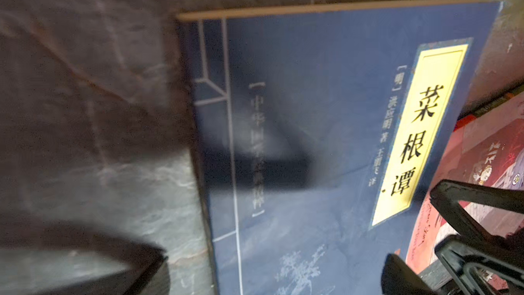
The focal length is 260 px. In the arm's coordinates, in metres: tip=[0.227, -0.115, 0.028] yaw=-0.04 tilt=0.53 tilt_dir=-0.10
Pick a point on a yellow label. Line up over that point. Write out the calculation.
Yellow label: pixel (438, 66)
Going straight down, the gripper lands at: (256, 243)
Error right in the picture: about 0.086 m
Error up in the picture: about 0.055 m
Picture right, in the arm's axes = (cos(yaw), sin(yaw)) = (cos(-0.04), sin(-0.04)) = (0.999, -0.040)
Picture up, in the arm's axes = (-sin(yaw), cos(yaw)) = (0.040, 0.999)
Move = error right * picture right + error up * picture up = 0.086 * (0.999, -0.040) + 0.055 * (0.040, 0.999) = (0.088, 0.052) m
New position = tip + move = (0.227, -0.115) + (0.088, 0.052) = (0.315, -0.063) m
Length of the move = sqrt(0.088^2 + 0.052^2) = 0.102 m
Lined up before moving (within 0.02 m)? 0.102 >= 0.02, so no
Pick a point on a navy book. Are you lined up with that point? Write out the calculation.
Navy book: pixel (329, 90)
Going straight down, the gripper lands at: (256, 243)
Error right in the picture: about 0.029 m
Error up in the picture: about 0.055 m
Picture right, in the arm's axes = (cos(yaw), sin(yaw)) = (cos(-0.04), sin(-0.04)) = (0.999, -0.040)
Picture up, in the arm's axes = (-sin(yaw), cos(yaw)) = (0.040, 0.999)
Move = error right * picture right + error up * picture up = 0.029 * (0.999, -0.040) + 0.055 * (0.040, 0.999) = (0.031, 0.054) m
New position = tip + move = (0.227, -0.115) + (0.031, 0.054) = (0.258, -0.061) m
Length of the move = sqrt(0.031^2 + 0.054^2) = 0.062 m
Lined up (within 0.02 m)? 0.062 >= 0.02, so no
